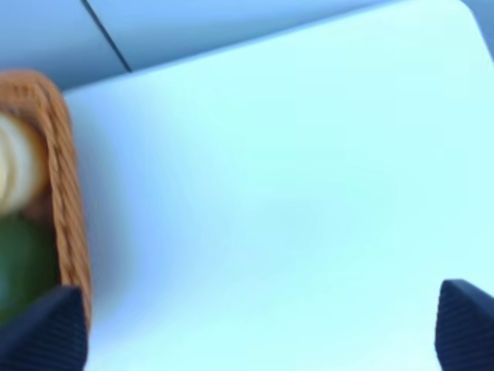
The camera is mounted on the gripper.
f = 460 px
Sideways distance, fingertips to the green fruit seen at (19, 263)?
Roughly 13.9 cm left.

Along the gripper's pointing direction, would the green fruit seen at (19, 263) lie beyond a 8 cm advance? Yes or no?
Yes

